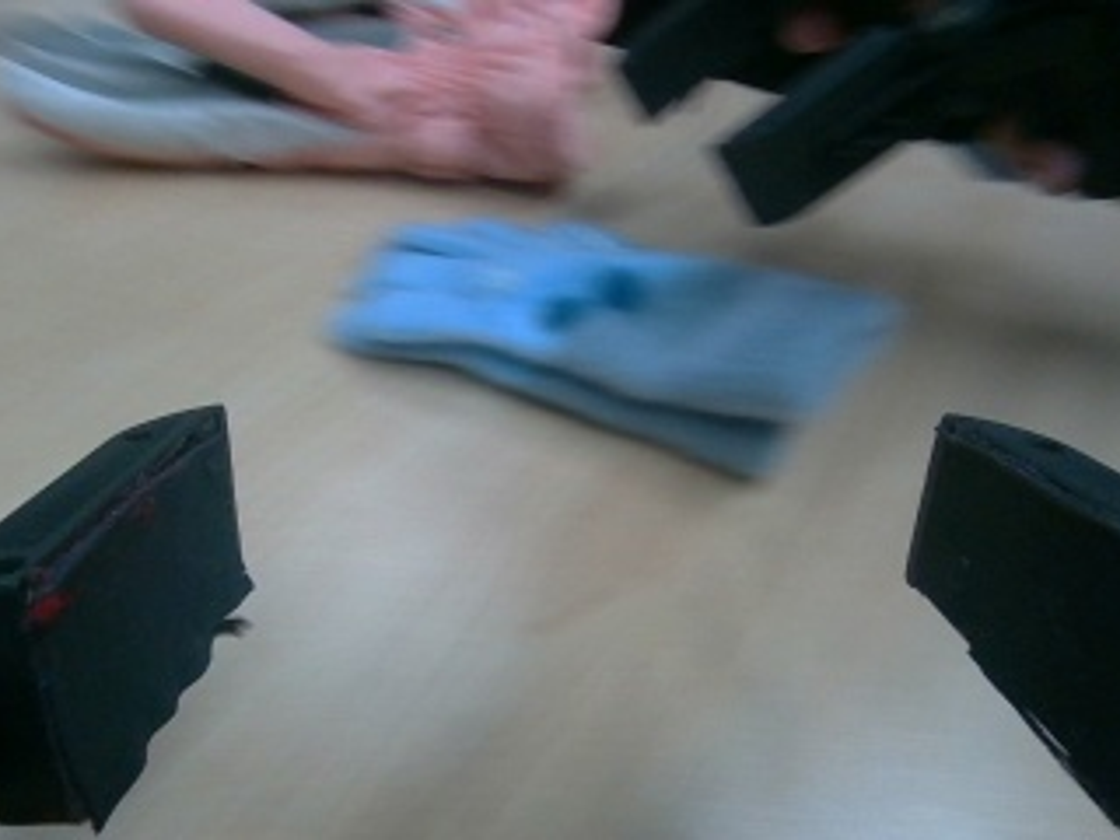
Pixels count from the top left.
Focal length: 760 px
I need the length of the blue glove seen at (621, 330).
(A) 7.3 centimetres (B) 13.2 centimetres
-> B
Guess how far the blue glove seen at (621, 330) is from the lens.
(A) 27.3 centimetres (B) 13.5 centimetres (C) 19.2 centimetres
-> C
